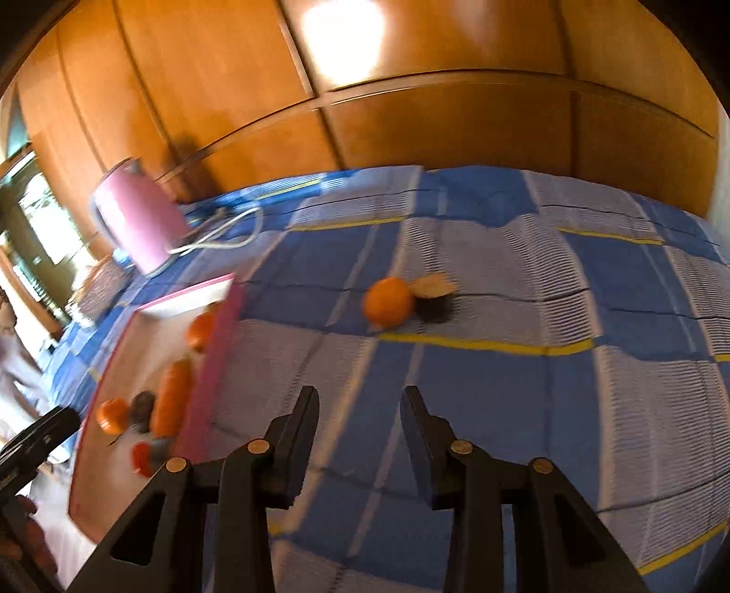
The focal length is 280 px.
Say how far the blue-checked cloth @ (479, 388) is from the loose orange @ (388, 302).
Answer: about 8.9 centimetres
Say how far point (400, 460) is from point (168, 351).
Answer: about 27.0 centimetres
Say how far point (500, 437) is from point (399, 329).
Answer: about 11.0 centimetres
